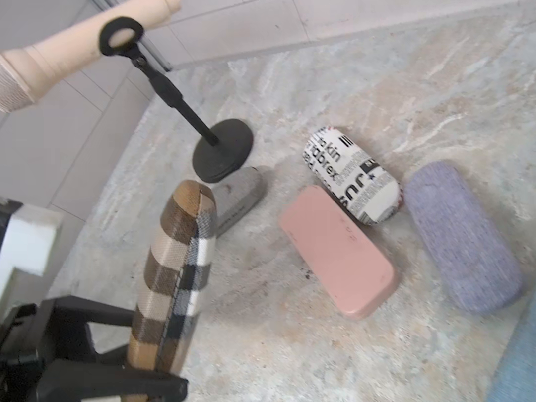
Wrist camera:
Which side of the frame should the arm head for if it wants to touch the lavender case @ column 461, row 234: right or left?

Right.

Would the part of the newspaper-print case @ column 350, row 181 survive a crop that discards the left half of the image?

Yes.

If the plaid case @ column 178, row 276 is the target, which direction of camera turn would worsen the aim, right or left?

Right.

Suppose the picture is shown in a mirror. Does the lavender case @ column 461, row 234 then appear on the left?

Yes.

If the plaid case @ column 178, row 276 were slid sideways to the farther side edge of the photo, which edge would it reach, left or right?

Right.

